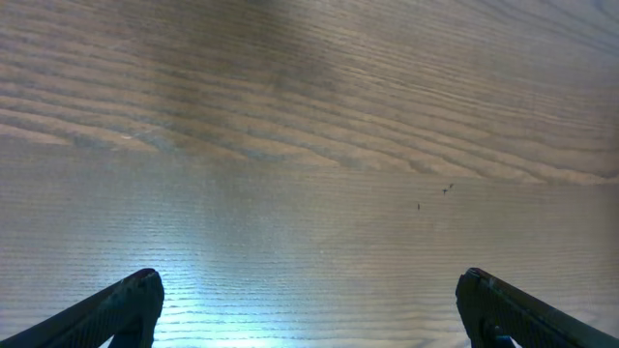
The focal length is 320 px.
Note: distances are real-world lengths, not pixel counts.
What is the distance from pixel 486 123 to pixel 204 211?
0.32m

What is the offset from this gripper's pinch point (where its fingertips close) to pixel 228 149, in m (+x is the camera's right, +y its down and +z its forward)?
(-0.071, -0.055, 0.177)

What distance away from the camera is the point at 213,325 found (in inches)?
10.54

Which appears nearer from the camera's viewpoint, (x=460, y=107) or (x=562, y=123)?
(x=460, y=107)

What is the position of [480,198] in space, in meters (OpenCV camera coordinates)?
(0.194, 0.028, 0.362)

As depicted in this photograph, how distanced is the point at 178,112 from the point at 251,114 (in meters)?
0.06

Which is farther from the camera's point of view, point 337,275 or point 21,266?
point 337,275

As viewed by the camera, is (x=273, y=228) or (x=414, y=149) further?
(x=414, y=149)

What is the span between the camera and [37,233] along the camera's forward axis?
9.01 inches

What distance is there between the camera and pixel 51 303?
0.759ft

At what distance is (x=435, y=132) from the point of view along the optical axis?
342 millimetres

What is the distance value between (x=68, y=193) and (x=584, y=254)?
0.59 meters

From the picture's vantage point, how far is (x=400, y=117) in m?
0.33

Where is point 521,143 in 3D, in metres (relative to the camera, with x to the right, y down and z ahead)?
(0.258, -0.038, 0.383)

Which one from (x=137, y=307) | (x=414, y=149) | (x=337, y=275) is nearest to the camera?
(x=137, y=307)

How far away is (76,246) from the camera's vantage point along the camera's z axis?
9.30 inches

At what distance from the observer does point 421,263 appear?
1.101 ft

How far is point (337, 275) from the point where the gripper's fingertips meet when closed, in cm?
22.1

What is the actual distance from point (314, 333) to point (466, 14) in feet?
1.26

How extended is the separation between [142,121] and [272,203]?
0.13m

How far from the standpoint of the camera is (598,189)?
429 mm

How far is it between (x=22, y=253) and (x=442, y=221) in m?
0.37

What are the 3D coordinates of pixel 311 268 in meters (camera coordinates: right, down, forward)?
(0.000, 0.088, 0.296)

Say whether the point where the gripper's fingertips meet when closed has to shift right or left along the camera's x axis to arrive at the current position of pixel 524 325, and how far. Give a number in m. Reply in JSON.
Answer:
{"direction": "right", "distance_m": 0.048}

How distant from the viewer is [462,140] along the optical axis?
0.35 m

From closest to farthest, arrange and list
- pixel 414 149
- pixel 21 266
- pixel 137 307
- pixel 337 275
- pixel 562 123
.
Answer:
pixel 137 307 → pixel 21 266 → pixel 337 275 → pixel 414 149 → pixel 562 123

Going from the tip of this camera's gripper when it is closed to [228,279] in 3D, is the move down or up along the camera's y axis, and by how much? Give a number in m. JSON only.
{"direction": "down", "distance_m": 0.058}
